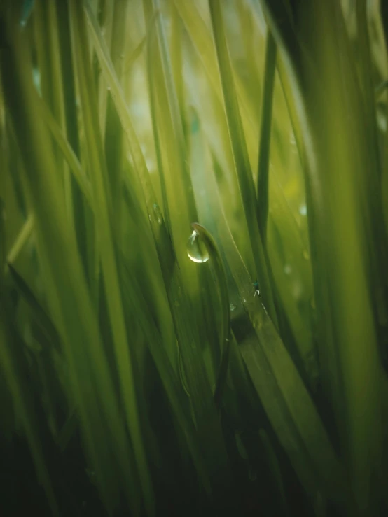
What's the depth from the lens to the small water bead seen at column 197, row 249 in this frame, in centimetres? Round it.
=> 4
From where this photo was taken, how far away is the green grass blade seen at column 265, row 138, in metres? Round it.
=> 0.04
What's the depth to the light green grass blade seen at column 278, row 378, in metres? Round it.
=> 0.04
